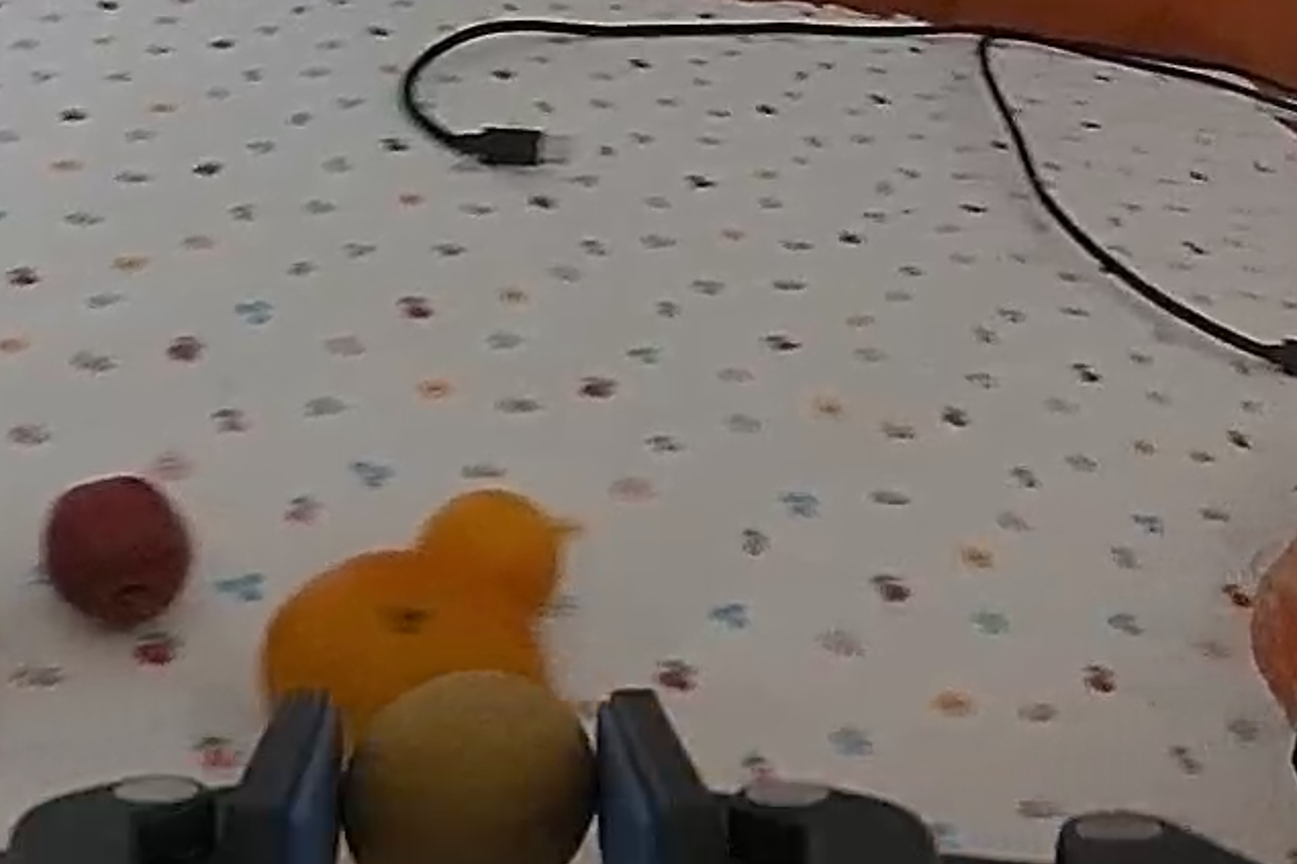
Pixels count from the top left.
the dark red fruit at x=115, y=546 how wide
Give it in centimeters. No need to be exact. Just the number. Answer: 2
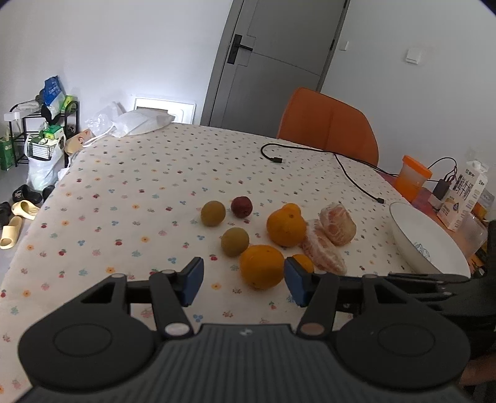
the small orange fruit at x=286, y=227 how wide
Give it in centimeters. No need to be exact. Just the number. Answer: 4
